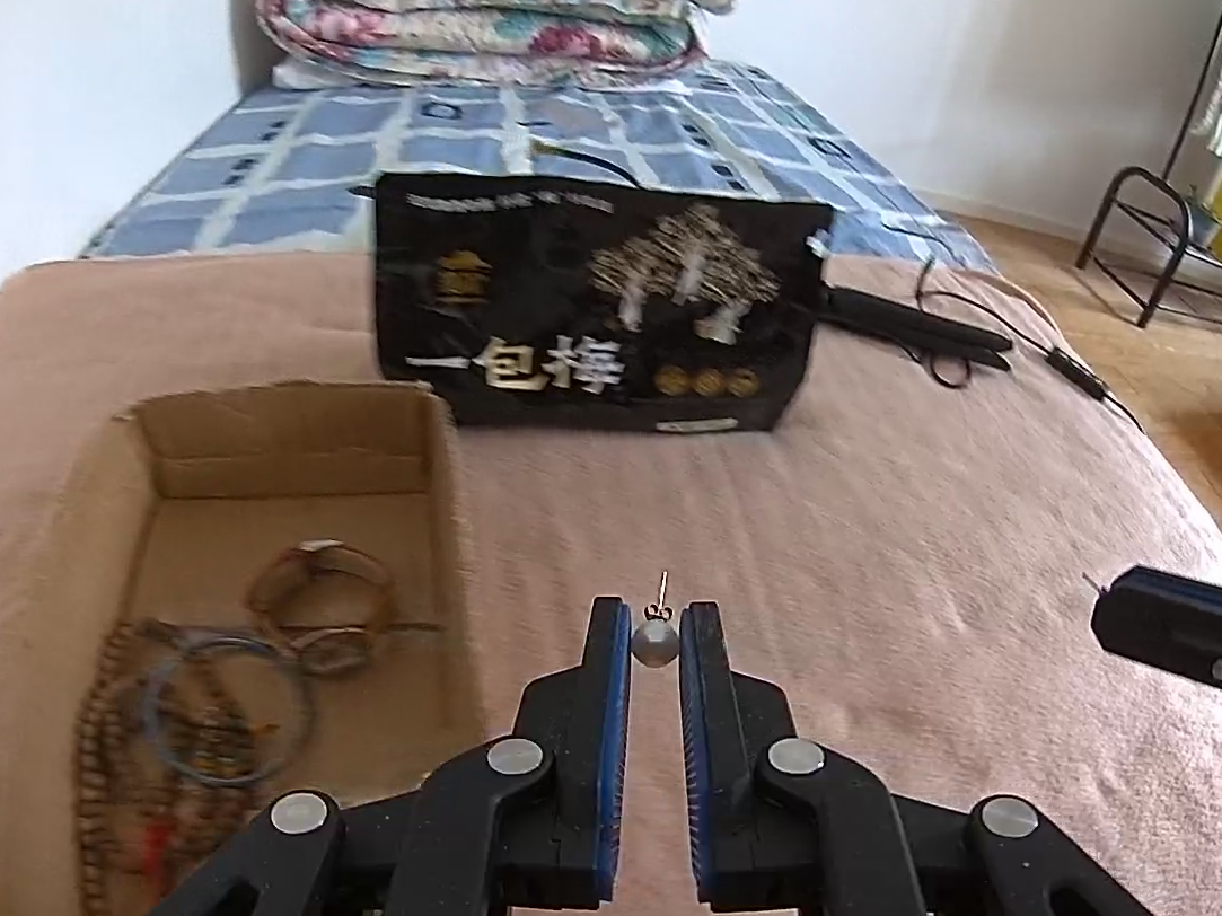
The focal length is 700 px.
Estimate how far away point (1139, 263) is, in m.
1.903
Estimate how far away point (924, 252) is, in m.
0.723
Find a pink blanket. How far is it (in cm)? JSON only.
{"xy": [894, 554], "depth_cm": 35.5}
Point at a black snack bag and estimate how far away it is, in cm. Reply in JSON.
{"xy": [543, 300], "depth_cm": 34.3}
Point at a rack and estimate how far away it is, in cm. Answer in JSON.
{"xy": [1169, 229], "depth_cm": 147.1}
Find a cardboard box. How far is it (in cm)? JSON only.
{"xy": [185, 493], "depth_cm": 29.5}
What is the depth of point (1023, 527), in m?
0.389
